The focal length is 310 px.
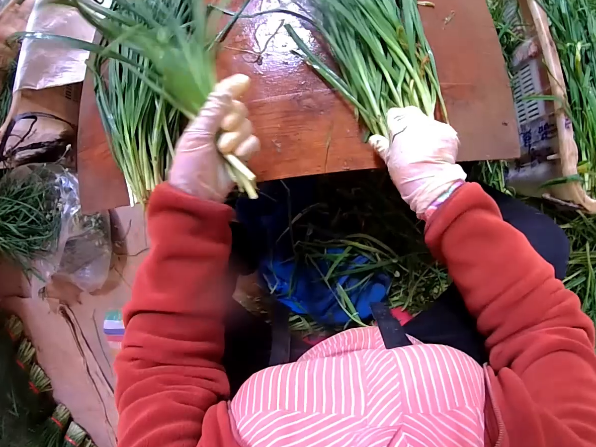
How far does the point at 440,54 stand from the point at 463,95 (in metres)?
0.073

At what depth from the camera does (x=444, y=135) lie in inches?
11.06

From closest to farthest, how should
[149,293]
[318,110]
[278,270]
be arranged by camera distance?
[149,293]
[318,110]
[278,270]

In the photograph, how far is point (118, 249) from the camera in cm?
85.9

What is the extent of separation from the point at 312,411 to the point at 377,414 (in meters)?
0.047

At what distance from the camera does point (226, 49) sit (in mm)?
419

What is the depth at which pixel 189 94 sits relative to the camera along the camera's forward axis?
27.2 cm

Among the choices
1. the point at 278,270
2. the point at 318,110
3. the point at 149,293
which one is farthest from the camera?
the point at 278,270

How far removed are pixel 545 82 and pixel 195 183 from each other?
0.586m

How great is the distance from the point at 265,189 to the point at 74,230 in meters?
0.573

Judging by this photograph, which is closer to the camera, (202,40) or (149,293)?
(149,293)

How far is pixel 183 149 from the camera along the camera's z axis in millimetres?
265

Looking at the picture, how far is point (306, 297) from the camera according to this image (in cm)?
67.6

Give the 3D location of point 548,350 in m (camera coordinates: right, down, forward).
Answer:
(0.213, 0.113, 0.185)

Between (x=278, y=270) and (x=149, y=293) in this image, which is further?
(x=278, y=270)

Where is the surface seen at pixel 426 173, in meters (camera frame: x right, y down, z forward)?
(0.124, -0.050, 0.279)

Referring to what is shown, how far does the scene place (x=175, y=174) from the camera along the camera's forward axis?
0.891ft

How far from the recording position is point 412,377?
21.0 cm

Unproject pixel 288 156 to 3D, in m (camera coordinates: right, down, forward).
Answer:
(-0.014, -0.092, 0.419)

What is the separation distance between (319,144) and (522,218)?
11.62 inches

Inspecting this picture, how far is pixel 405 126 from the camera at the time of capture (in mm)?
292

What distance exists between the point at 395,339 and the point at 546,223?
0.248 m

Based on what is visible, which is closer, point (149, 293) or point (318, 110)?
point (149, 293)
